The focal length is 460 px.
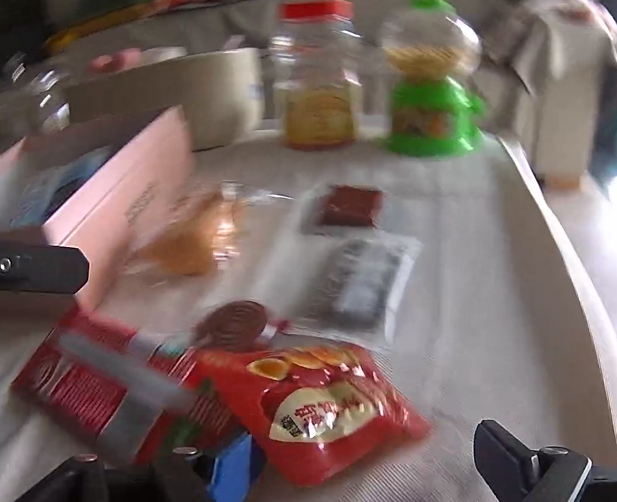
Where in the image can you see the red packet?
(88, 390)

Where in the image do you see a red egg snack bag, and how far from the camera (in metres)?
[327, 408], 0.127 metres

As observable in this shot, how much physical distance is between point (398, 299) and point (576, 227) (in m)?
1.324

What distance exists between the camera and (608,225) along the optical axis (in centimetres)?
128.3

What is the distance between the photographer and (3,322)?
0.266 m

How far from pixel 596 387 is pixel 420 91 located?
0.314m

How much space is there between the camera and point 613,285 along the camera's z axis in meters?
1.022

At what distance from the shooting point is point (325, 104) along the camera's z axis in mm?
419

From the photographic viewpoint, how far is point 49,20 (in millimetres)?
2147

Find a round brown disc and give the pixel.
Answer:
(235, 325)

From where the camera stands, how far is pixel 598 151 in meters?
1.837

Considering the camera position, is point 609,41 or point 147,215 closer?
point 147,215

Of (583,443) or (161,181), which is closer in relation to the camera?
(583,443)

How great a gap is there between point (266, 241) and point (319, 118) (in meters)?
0.175

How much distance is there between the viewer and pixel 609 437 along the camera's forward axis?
137mm

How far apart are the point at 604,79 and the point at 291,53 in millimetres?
1392

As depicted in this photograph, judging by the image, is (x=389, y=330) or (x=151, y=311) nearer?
(x=389, y=330)

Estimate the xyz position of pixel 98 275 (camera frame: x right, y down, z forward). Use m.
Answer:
(-0.134, 0.011, 0.271)

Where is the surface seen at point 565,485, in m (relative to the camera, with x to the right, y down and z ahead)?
(0.048, 0.043, 0.067)

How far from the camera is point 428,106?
1.288 feet
